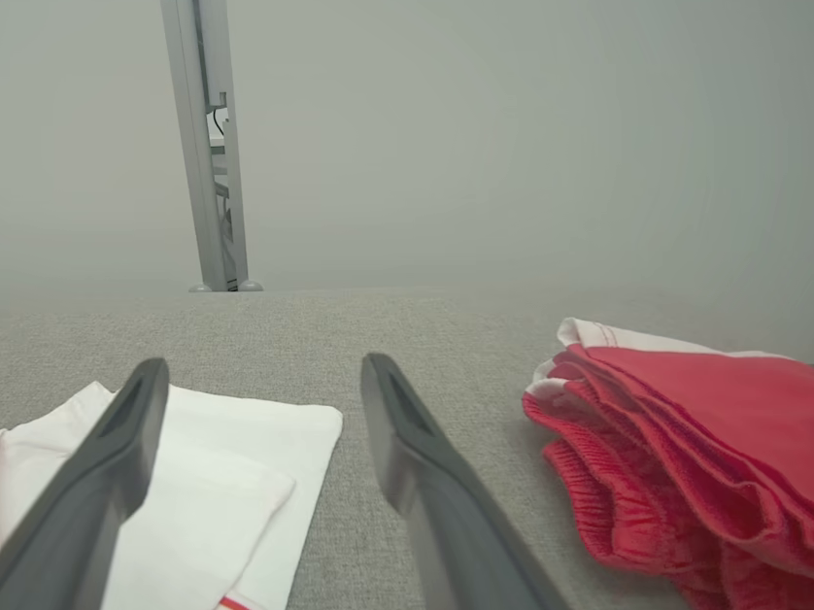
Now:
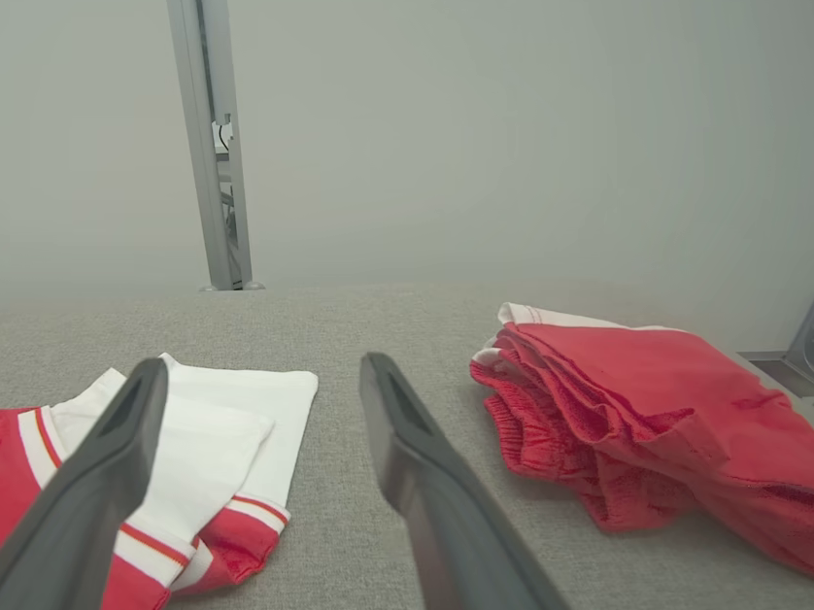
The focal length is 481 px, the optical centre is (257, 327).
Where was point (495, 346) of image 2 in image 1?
[556, 374]
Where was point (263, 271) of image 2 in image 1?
[259, 269]
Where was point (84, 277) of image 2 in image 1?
[65, 273]
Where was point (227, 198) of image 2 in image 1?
[223, 190]
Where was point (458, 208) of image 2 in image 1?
[478, 202]
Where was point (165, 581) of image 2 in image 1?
out of view
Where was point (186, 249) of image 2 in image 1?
[177, 244]
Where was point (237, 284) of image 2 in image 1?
[232, 282]
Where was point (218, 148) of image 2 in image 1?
[213, 140]
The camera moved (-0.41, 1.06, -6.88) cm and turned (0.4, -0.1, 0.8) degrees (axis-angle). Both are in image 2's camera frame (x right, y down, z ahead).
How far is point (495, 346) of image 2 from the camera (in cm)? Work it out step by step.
Same point in image 1: (556, 374)
Lens distortion: small
With the camera's turn undone = (556, 374) rotated by (-0.4, 0.1, -0.8) degrees = (558, 373)
Shift in x = 558 - 495 = 63 px
Pixels from centre = 558 - 257 = 301 px
Depth = (focal length * move right - pixels from centre * move ahead) / shift = (481 * (-0.41) - 301 * (-6.88)) / 63 = (-197.21 - (-2070.88)) / 63 = 1873.67 / 63 = 29.7 cm
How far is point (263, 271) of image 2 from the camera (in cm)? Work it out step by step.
Same point in image 1: (259, 269)
Lens distortion: small
With the camera's turn undone = (259, 269) rotated by (-0.4, 0.1, -0.8) degrees = (259, 272)
Shift in x = 259 - 263 = -4 px, too small to triangulate
Depth by eye: about 77.6 cm
